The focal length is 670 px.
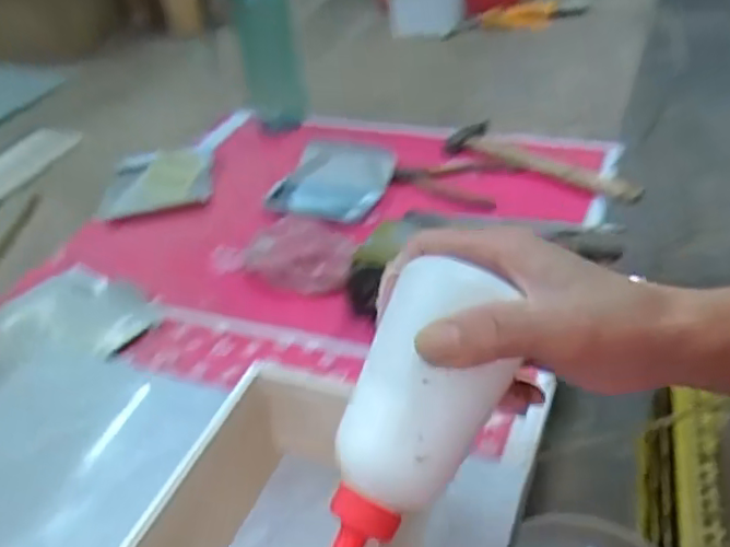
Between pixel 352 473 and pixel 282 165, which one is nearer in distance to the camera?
pixel 352 473

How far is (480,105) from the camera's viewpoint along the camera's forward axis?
46.85 inches

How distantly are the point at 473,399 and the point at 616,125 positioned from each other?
138.8cm

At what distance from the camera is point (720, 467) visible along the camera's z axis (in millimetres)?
860

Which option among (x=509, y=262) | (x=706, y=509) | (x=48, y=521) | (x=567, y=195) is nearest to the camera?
(x=509, y=262)

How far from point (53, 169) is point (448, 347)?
883 mm

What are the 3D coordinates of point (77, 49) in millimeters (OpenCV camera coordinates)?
(-459, -356, 1072)

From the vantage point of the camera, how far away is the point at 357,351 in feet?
1.909

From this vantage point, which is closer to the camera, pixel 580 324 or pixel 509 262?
pixel 580 324

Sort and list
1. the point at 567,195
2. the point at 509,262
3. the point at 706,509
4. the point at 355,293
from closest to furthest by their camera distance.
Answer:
the point at 509,262, the point at 355,293, the point at 567,195, the point at 706,509

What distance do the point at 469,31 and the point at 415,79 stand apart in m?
0.151

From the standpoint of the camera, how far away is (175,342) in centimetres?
61.9

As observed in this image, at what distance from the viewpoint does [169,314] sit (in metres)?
0.659

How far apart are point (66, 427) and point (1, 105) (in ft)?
3.855

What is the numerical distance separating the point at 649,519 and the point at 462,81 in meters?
0.746

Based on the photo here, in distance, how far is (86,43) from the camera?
1058mm

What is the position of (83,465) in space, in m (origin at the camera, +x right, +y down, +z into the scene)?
(-0.205, 0.140, 0.491)

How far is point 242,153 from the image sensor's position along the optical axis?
854 mm

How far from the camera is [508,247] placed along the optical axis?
30.0cm

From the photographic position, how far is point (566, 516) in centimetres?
77.3

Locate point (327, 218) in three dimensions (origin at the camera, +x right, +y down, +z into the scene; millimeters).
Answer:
(-41, -60, 736)

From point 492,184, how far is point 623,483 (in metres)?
0.559

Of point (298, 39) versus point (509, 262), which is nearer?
point (509, 262)
